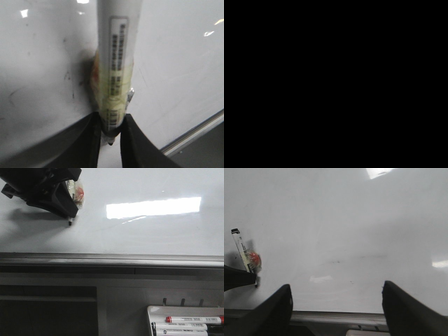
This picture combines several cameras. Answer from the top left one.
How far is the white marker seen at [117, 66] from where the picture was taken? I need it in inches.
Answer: 2.6in
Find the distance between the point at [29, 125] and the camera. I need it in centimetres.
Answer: 9.7cm
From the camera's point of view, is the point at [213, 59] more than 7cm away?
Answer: Yes
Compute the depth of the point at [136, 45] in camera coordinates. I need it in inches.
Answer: 4.3in
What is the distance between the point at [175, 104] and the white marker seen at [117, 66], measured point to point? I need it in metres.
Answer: 0.115m
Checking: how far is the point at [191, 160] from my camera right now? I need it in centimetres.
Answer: 20.1cm
